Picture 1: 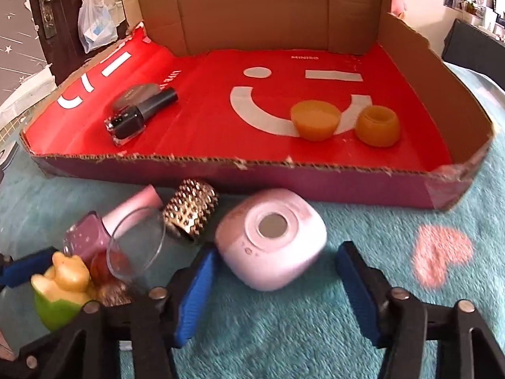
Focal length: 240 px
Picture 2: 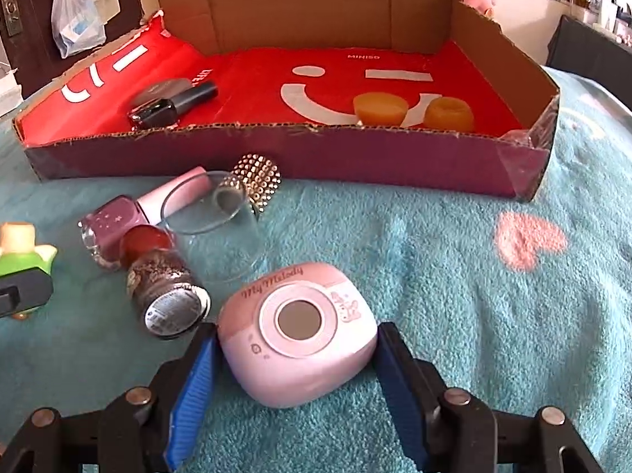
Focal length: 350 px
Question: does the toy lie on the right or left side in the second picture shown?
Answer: left

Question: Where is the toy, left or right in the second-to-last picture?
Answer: right

